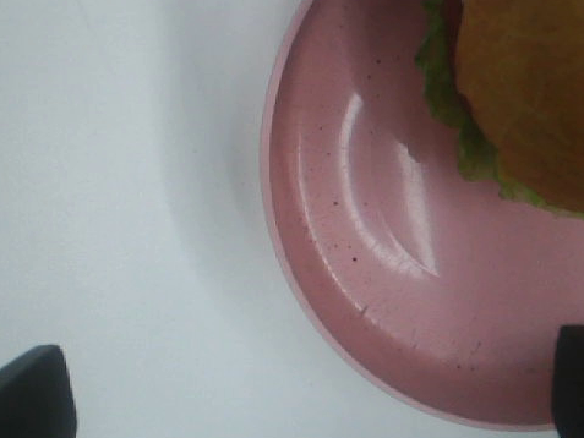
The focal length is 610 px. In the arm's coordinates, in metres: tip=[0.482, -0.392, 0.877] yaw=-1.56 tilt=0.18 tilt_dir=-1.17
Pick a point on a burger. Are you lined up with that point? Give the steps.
Burger: pixel (556, 54)
Spot straight below the gripper: (245, 209)
Offset right in the picture ≈ 0.068 m
Offset up in the picture ≈ 0.060 m
Picture right, in the arm's axes = (cos(yaw), sin(yaw)) = (cos(-1.56), sin(-1.56)) = (0.011, -1.000)
Picture up, in the arm's axes = (-sin(yaw), cos(yaw)) = (1.000, 0.011)
Move = offset right × picture right + offset up × picture up = 0.068 × (0.011, -1.000) + 0.060 × (1.000, 0.011) = (0.061, -0.067) m
New position = tip + move = (0.482, -0.392) + (0.061, -0.067) = (0.543, -0.459) m
Length of the move = √(0.061² + (-0.067)²) = 0.091 m
Lined up (within 0.02 m)? 0.091 ≥ 0.02, so no
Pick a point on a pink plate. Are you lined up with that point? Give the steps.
Pink plate: pixel (442, 286)
Spot straight below the gripper: (245, 209)
Offset right in the picture ≈ 0.079 m
Offset up in the picture ≈ -0.034 m
Picture right, in the arm's axes = (cos(yaw), sin(yaw)) = (cos(-1.56), sin(-1.56)) = (0.011, -1.000)
Picture up, in the arm's axes = (-sin(yaw), cos(yaw)) = (1.000, 0.011)
Move = offset right × picture right + offset up × picture up = 0.079 × (0.011, -1.000) + (-0.034) × (1.000, 0.011) = (-0.033, -0.079) m
New position = tip + move = (0.482, -0.392) + (-0.033, -0.079) = (0.449, -0.471) m
Length of the move = √((-0.033)² + (-0.079)²) = 0.086 m
Lined up (within 0.02 m)? 0.086 ≥ 0.02, so no
